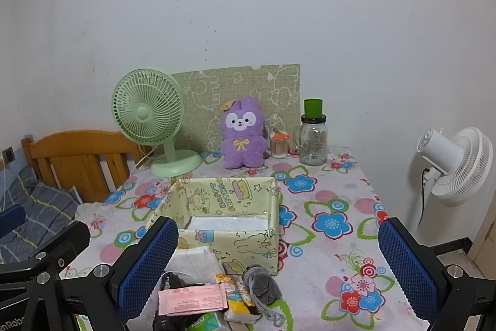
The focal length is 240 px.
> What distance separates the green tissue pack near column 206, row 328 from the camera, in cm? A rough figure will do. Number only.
23
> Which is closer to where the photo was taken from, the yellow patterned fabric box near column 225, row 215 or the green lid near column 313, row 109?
yellow patterned fabric box
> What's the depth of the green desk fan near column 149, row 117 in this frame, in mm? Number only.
559
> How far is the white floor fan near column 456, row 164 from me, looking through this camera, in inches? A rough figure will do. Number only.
25
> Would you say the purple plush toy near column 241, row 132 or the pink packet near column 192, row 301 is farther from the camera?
purple plush toy
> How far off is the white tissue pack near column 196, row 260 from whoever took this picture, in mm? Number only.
299
